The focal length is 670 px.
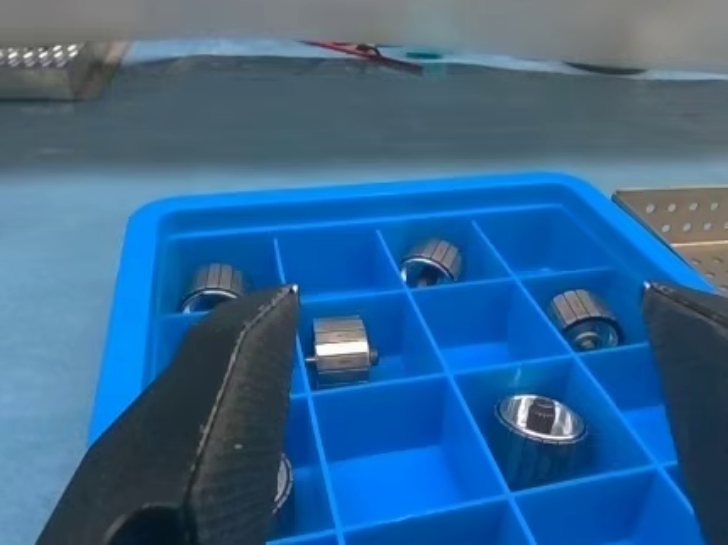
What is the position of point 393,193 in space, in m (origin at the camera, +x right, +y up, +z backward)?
(0.015, 0.039, -0.329)

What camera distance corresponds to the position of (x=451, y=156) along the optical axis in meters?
0.52

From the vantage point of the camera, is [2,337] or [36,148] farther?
[36,148]

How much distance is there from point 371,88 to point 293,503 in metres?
0.51

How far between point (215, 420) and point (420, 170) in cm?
43.6

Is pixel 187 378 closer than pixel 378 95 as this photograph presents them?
Yes

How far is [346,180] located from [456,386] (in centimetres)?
26.5

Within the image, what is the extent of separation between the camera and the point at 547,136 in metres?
0.56

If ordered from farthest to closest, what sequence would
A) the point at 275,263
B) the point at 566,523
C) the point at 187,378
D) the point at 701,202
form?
the point at 701,202 > the point at 275,263 > the point at 566,523 > the point at 187,378

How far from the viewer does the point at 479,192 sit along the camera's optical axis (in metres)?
0.34

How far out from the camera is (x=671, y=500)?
199mm

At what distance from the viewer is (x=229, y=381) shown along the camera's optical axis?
74mm

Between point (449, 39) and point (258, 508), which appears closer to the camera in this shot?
point (258, 508)

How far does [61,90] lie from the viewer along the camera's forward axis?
0.61 metres

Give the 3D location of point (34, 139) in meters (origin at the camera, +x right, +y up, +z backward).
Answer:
(-0.255, 0.104, -0.519)

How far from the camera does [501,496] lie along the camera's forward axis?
19.6 cm

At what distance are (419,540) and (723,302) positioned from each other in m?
0.13

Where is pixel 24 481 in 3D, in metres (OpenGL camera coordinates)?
(-0.123, -0.076, -0.246)

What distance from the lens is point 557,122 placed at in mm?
593

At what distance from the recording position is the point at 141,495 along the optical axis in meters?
0.06

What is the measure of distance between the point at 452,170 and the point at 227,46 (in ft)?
1.22

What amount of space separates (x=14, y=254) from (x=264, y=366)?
345mm

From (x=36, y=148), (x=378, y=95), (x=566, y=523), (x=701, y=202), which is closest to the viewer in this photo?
(x=566, y=523)
